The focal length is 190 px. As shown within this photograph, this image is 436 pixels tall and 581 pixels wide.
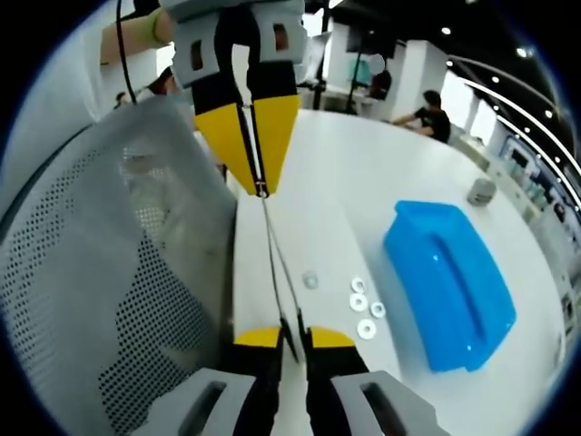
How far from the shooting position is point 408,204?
16.7 cm

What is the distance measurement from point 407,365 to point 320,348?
10.6 cm

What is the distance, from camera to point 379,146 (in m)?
0.41

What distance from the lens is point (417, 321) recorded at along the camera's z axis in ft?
0.45

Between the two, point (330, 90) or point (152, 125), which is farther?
point (330, 90)

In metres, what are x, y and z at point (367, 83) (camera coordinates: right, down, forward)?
(0.686, -1.377, 1.290)

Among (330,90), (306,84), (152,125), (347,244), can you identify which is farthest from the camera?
(330,90)

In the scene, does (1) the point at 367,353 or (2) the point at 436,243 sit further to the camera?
(2) the point at 436,243

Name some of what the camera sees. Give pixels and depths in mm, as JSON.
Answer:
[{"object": "blue container", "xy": [450, 277], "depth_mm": 169}]

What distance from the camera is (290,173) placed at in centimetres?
27.6

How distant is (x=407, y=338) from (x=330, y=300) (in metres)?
0.08

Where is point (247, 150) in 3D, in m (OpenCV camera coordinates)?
(-0.021, -0.037, 0.081)

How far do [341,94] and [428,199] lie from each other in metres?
1.88

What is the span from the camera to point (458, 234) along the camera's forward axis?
0.582 ft

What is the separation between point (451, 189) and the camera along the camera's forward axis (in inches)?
13.17

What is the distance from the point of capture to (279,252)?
17.5 cm

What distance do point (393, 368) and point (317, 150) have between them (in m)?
0.35

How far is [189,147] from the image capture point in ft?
0.52
